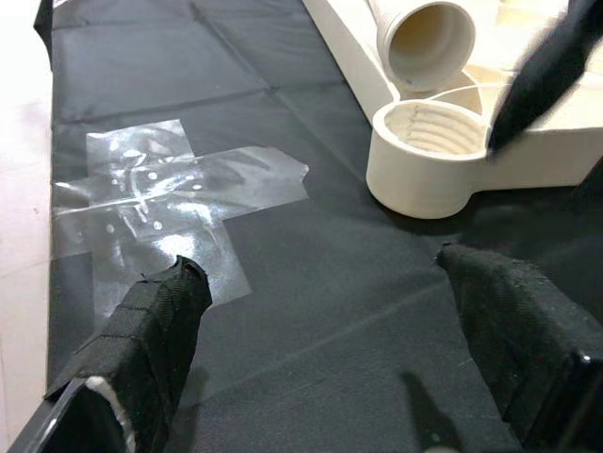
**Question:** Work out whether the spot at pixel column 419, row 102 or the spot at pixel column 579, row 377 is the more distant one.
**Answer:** The spot at pixel column 419, row 102

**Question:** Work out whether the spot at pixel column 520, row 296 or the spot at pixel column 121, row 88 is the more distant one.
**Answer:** The spot at pixel column 121, row 88

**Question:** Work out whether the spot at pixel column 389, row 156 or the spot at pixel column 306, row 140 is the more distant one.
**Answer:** The spot at pixel column 306, row 140

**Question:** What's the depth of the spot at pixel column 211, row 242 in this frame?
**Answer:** Approximately 21.0 cm

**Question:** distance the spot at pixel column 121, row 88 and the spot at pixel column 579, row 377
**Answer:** Approximately 37.1 cm

